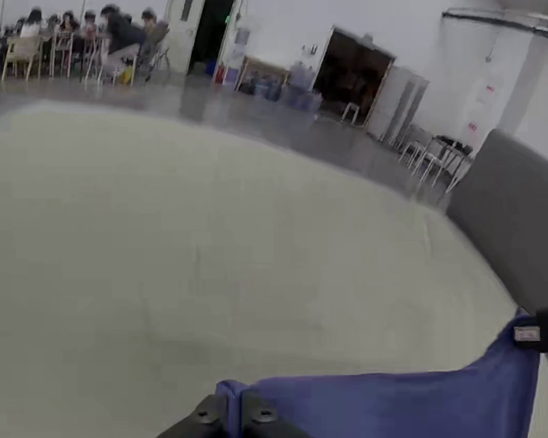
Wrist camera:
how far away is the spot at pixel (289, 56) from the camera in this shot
About 601 cm
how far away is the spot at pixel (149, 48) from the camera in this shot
About 407 cm
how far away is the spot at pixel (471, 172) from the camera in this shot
About 123 cm
